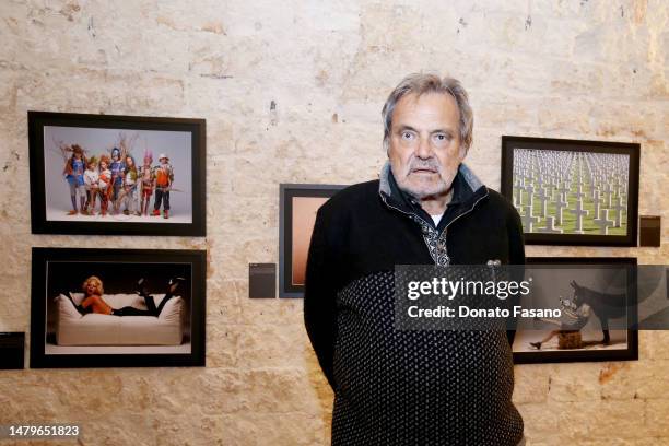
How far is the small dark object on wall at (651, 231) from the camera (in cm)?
236.5
